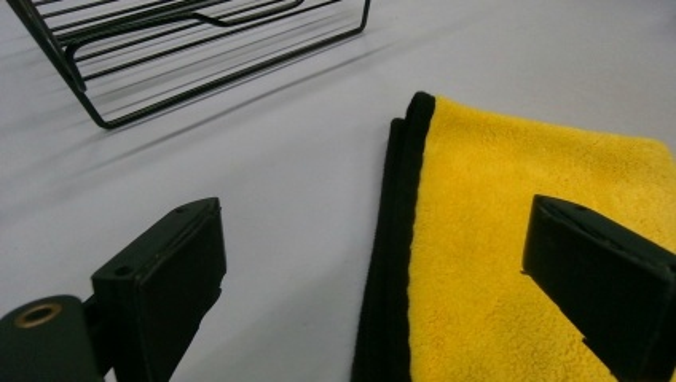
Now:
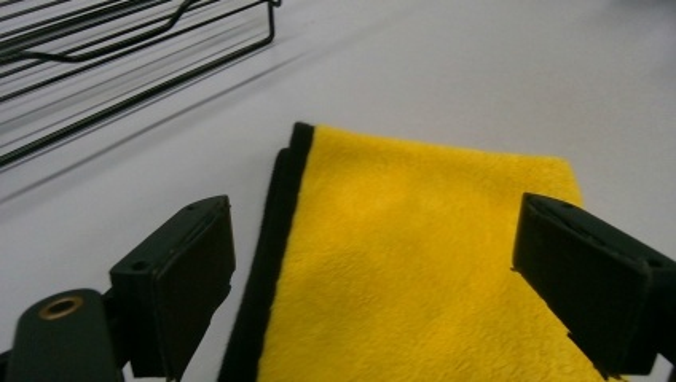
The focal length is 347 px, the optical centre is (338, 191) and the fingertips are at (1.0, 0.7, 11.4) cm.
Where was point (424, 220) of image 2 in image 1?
[533, 186]
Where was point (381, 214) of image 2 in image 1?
[494, 178]
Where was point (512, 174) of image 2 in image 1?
[614, 151]
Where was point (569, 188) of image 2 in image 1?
[669, 167]
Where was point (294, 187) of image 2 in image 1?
[420, 147]
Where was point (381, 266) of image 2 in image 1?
[502, 221]
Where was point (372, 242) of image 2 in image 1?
[490, 201]
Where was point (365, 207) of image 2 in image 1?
[479, 171]
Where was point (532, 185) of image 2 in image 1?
[632, 162]
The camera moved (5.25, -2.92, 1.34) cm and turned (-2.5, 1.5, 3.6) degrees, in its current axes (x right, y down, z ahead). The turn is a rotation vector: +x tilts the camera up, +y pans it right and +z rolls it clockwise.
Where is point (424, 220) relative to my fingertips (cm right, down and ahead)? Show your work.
Same point in image 1: (533, 186)
Lens distortion: small
Without the rotation = (533, 186) rotated by (2.5, -1.5, -3.6) degrees = (520, 159)
Shift in x = 520 - 424 = 96 px
Pixels from centre = 520 - 338 = 182 px
Depth = (focal length * move right - pixels from centre * move ahead) / shift = (347 * 5.25 - 182 * 1.34) / 96 = (1821.75 - 243.88) / 96 = 1577.87 / 96 = 16.4 cm
Right of the camera = (x - centre x) * depth / focal length = (424 - 338) * 16.4 / 347 = 4.1 cm
Down from the camera = (y - centre y) * depth / focal length = (220 - 191) * 16.4 / 347 = 1.4 cm
From the fingertips = (right, down, depth) - fingertips = (4.1, 1.4, 16.4) - (1.0, 0.7, 11.4) = (3.1, 0.7, 5.0) cm
Between the fingers? no
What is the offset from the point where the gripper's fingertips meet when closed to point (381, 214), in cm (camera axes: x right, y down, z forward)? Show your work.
Same point in image 1: (494, 178)
Lens distortion: small
Without the rotation = (494, 178) rotated by (2.5, -1.5, -3.6) degrees = (482, 154)
Shift in x = 482 - 381 = 101 px
Pixels from centre = 482 - 338 = 144 px
Depth = (focal length * move right - pixels from centre * move ahead) / shift = (347 * 5.25 - 144 * 1.34) / 101 = (1821.75 - 192.96) / 101 = 1628.79 / 101 = 16.1 cm
Right of the camera = (x - centre x) * depth / focal length = (381 - 338) * 16.1 / 347 = 2.0 cm
Down from the camera = (y - centre y) * depth / focal length = (214 - 191) * 16.1 / 347 = 1.1 cm
From the fingertips = (right, down, depth) - fingertips = (2.0, 1.1, 16.1) - (1.0, 0.7, 11.4) = (1.0, 0.4, 4.7) cm
Between the fingers? no
